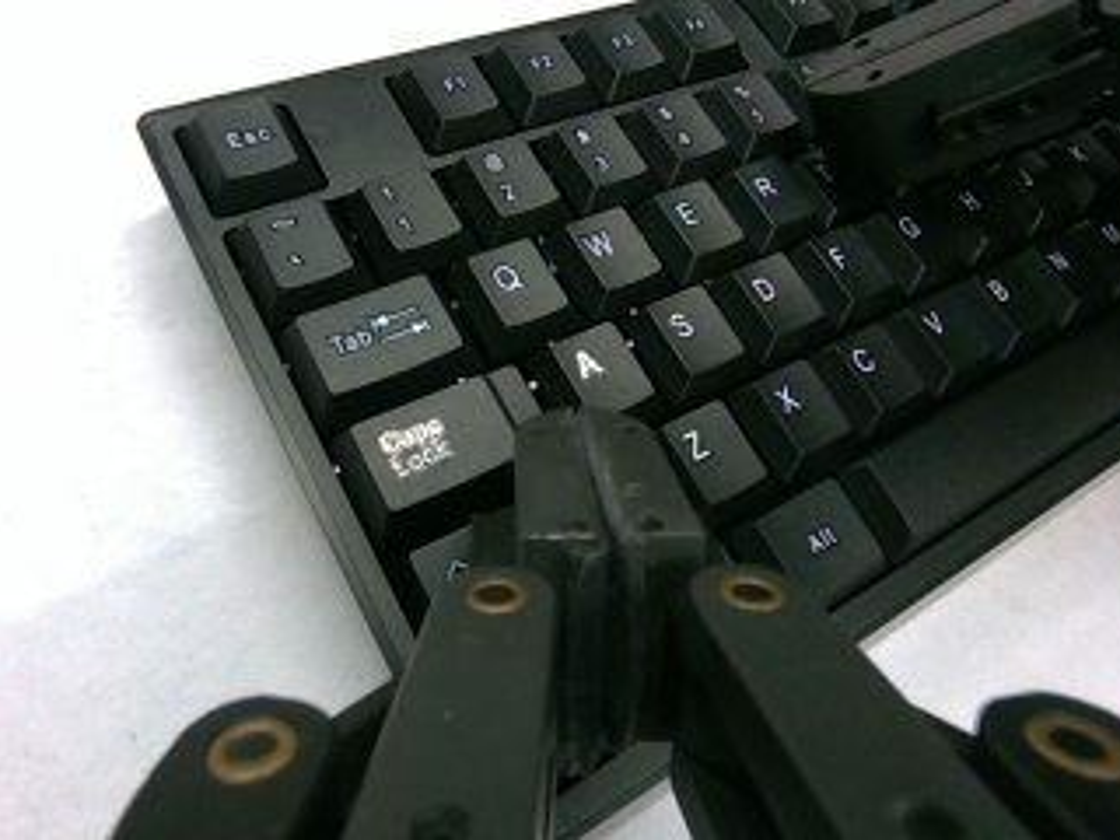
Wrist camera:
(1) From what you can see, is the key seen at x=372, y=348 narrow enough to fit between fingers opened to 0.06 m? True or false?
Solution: True
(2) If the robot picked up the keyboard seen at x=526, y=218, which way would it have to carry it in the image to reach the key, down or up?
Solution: Down
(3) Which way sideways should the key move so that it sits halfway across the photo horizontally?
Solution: Right
